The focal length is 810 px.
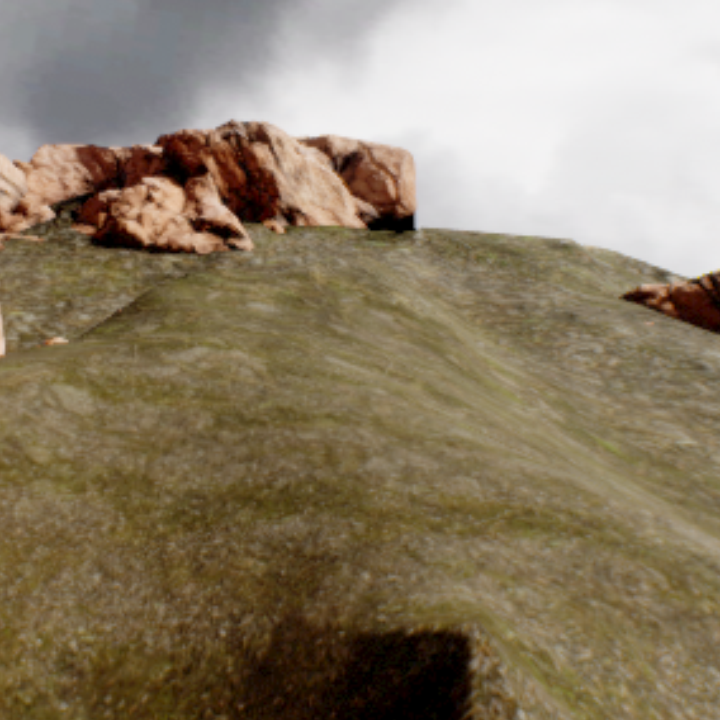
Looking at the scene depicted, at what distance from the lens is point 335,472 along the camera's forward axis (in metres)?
11.7

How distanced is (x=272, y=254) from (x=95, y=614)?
175ft

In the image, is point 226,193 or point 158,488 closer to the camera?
point 158,488

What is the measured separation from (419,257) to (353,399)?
51.3m

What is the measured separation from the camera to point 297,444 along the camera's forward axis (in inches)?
503

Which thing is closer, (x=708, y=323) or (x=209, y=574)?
(x=209, y=574)

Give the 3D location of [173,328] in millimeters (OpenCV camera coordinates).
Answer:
(-5160, -891, 21786)

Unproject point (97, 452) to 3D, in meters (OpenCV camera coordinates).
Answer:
(-4.06, 1.41, 12.25)

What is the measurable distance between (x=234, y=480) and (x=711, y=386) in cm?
2870

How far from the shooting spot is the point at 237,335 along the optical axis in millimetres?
19988

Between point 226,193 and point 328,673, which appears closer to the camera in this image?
point 328,673

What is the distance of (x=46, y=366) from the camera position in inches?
587

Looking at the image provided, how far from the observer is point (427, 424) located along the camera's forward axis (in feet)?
48.2

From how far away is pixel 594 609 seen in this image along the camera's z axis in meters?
8.61

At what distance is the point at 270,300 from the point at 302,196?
47856mm

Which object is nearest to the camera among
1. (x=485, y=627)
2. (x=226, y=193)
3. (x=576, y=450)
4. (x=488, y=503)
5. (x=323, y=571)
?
(x=485, y=627)

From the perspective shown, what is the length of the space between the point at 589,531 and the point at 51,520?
6414 millimetres

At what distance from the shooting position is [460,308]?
161ft

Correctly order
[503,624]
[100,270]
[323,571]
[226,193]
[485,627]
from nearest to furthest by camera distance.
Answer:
1. [485,627]
2. [503,624]
3. [323,571]
4. [100,270]
5. [226,193]

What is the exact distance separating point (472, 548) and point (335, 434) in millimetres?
4140

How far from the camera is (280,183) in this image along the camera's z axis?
7085 centimetres

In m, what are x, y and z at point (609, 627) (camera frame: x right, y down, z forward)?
(2.10, 2.30, 8.40)

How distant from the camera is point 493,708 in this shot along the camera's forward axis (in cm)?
621
